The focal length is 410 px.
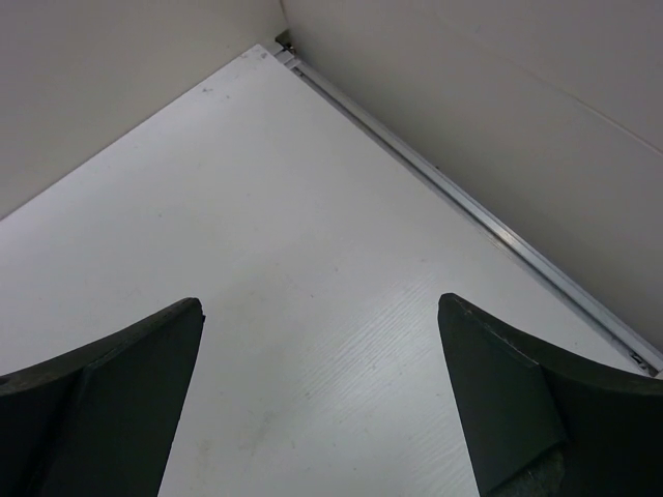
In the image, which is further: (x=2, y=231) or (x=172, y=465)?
(x=2, y=231)

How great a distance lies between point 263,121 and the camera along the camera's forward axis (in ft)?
1.814

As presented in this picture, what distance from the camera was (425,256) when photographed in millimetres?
428

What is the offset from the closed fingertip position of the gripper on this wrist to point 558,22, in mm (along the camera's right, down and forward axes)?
(155, -171, 119)

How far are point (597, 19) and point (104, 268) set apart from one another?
53.2cm

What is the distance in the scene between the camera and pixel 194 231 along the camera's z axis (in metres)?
0.495

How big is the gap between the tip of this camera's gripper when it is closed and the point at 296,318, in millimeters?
281

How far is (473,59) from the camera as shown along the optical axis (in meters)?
0.354

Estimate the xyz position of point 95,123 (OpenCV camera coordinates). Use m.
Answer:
(-0.328, -0.177, 0.560)

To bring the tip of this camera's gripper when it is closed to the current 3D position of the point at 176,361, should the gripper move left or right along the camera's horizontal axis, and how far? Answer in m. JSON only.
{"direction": "left", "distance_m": 0.043}

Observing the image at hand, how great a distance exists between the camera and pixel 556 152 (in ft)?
1.131

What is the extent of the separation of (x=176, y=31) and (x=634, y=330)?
0.648 metres

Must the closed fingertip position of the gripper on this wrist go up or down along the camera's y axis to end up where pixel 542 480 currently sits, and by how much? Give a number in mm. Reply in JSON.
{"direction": "down", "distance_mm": 24}

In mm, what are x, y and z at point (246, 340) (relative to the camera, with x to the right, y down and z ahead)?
(-91, 92, 424)

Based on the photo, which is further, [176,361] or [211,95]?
[211,95]

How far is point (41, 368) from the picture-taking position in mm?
86

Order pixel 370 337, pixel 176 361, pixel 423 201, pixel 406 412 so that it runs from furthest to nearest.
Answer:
pixel 423 201
pixel 370 337
pixel 406 412
pixel 176 361

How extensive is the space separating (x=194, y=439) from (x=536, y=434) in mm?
387

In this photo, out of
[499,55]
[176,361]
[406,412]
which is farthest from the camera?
[406,412]

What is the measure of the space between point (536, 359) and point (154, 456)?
101 mm

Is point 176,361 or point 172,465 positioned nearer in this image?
point 176,361

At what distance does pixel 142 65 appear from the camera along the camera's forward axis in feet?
1.792

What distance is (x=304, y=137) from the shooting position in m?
0.528

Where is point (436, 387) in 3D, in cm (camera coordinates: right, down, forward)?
(9.4, 12.4, 37.1)

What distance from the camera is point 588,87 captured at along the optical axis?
28.1 centimetres

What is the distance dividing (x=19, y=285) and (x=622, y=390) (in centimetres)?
62.8

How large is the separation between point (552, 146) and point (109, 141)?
0.571 metres
